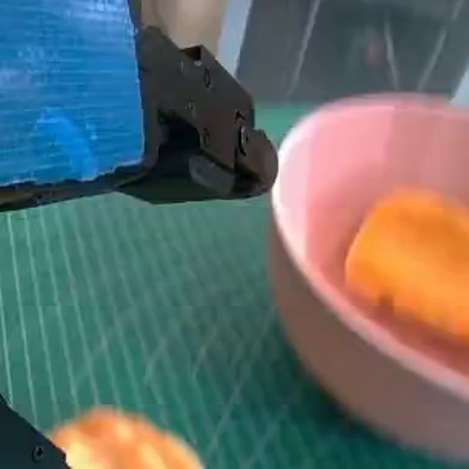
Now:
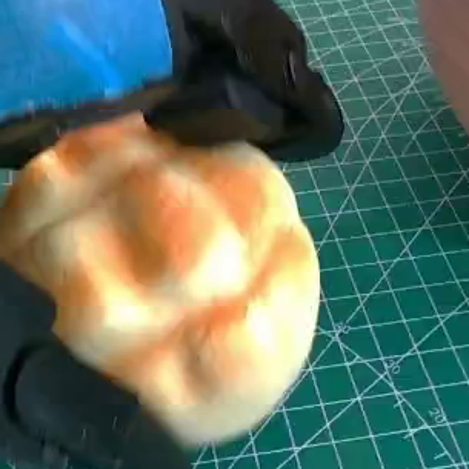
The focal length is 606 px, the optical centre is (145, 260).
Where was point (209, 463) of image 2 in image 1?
out of view
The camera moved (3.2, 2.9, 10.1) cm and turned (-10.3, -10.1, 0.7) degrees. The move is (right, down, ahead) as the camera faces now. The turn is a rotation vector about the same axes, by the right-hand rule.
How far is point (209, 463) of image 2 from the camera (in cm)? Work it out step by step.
Same point in image 1: out of view, so can't triangulate
Depth ≈ 14.0 cm
